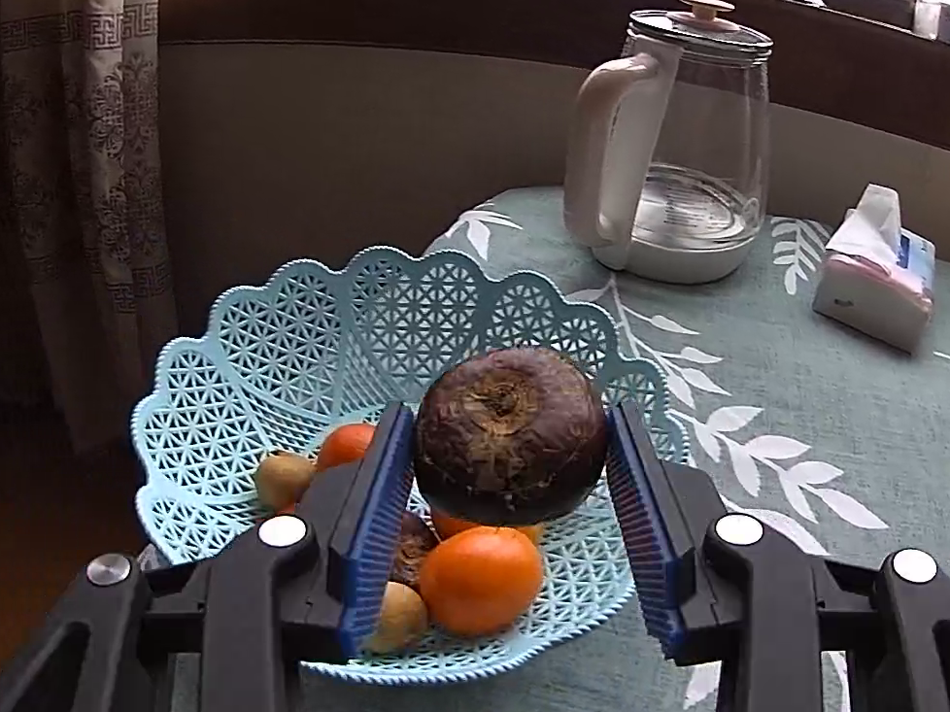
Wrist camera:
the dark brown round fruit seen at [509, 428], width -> 0.038 metres
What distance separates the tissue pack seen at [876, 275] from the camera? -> 0.376 metres
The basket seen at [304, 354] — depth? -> 0.282 metres
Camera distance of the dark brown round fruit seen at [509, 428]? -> 0.112 metres
